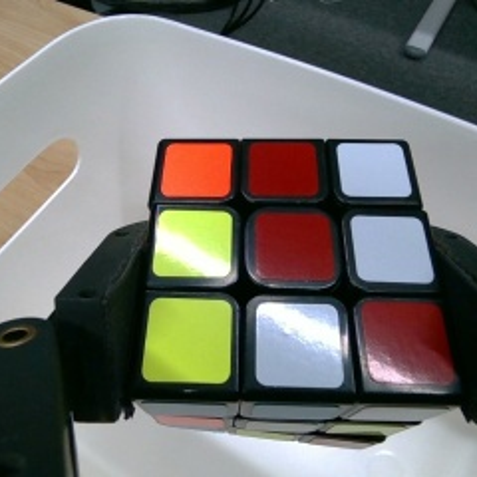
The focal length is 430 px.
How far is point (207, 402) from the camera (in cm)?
7.7
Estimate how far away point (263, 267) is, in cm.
8.7
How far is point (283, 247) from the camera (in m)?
0.090
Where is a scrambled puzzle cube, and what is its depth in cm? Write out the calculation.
Pixel: (295, 269)
Edge pixels: (148, 293), (438, 293)
Apparent size = 438 - 148 = 290 px
True size ~ 5.7 cm
Depth = focal length * true size / apparent size = 430 * 5.7 / 290 = 8.5 cm
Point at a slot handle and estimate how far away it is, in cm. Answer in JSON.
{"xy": [4, 225], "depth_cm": 30.7}
